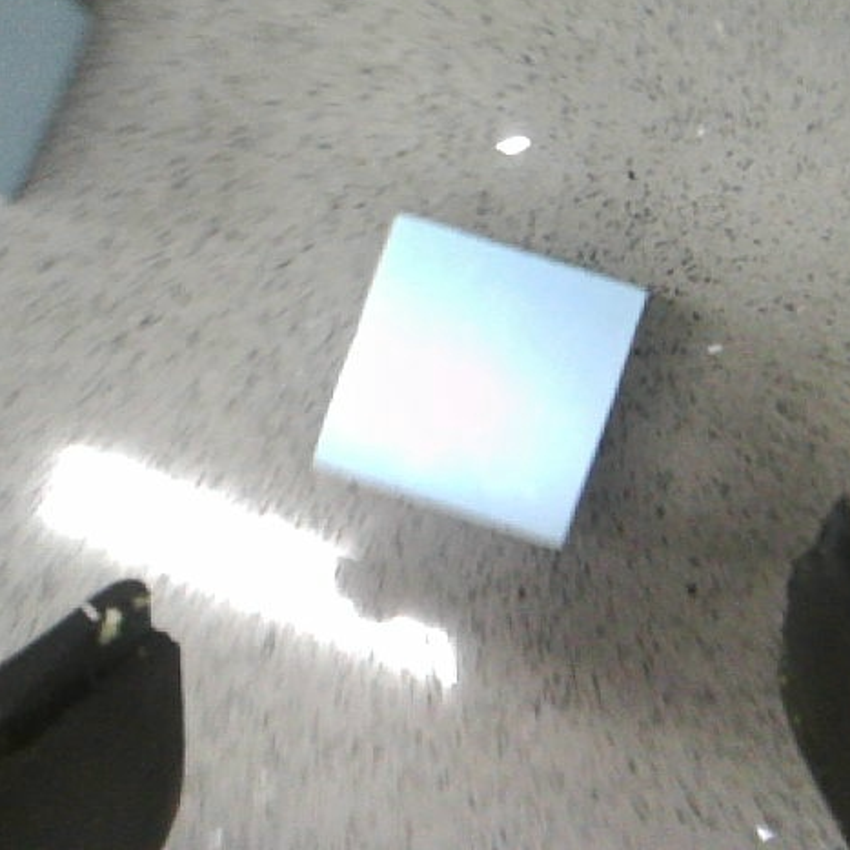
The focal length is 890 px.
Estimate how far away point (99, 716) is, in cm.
9.5
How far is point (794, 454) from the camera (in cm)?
25.0
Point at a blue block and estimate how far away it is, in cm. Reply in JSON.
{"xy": [475, 386], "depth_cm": 19.2}
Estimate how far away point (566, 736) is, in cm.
24.6
